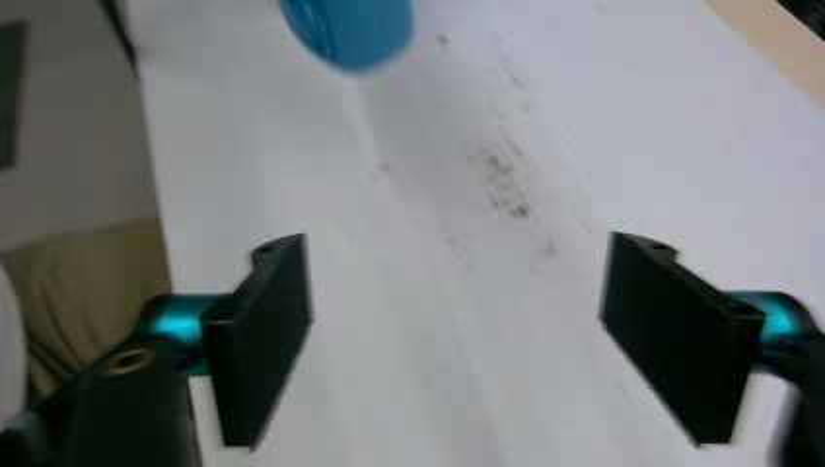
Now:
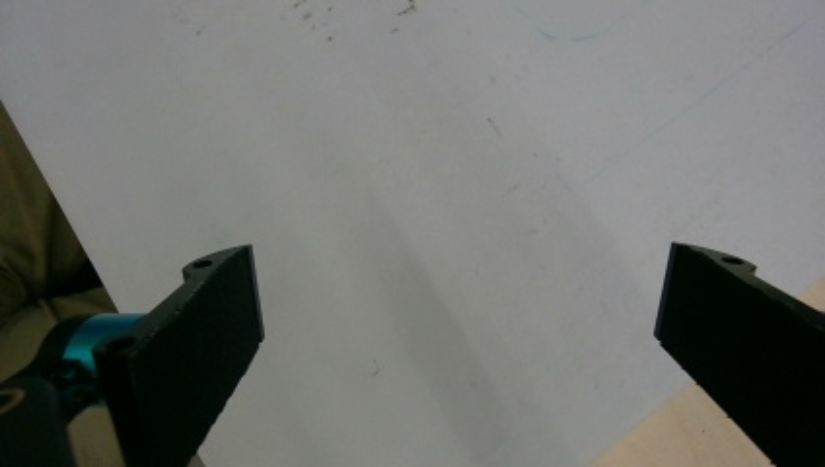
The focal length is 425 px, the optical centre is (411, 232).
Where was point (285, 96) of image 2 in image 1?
[418, 310]
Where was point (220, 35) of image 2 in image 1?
[368, 238]
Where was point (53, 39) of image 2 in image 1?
[226, 216]
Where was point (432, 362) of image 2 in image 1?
out of view
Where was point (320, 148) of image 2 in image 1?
[444, 373]
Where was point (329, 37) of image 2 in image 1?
[468, 259]
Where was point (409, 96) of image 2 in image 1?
[539, 334]
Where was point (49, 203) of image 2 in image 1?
hidden
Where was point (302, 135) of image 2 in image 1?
[429, 354]
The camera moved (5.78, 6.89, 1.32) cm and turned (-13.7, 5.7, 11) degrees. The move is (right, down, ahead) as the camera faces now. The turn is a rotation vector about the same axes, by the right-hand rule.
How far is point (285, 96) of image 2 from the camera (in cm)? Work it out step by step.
Same point in image 1: (418, 310)
Lens distortion: small
Corrected for the turn = (418, 310) rotated by (13.7, -5.7, -11) degrees = (381, 209)
Disparity in y = 209 − 96 = 113 px
Pixels from centre = 209 − 232 = -23 px
Depth = (focal length × move down − pixels from centre × move ahead) / disparity = (425 × 6.89 − (-23) × 1.32) / 113 = (2928.25 − (-30.36)) / 113 = 2958.61 / 113 = 26.2 cm
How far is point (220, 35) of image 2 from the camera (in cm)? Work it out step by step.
Same point in image 1: (368, 238)
Lens distortion: small
Corrected for the turn = (368, 238) rotated by (13.7, -5.7, -11) degrees = (315, 147)
Disparity in y = 147 − 35 = 112 px
Pixels from centre = 147 − 232 = -85 px
Depth = (focal length × move down − pixels from centre × move ahead) / disparity = (425 × 6.89 − (-85) × 1.32) / 112 = (2928.25 − (-112.2)) / 112 = 3040.45 / 112 = 27.1 cm
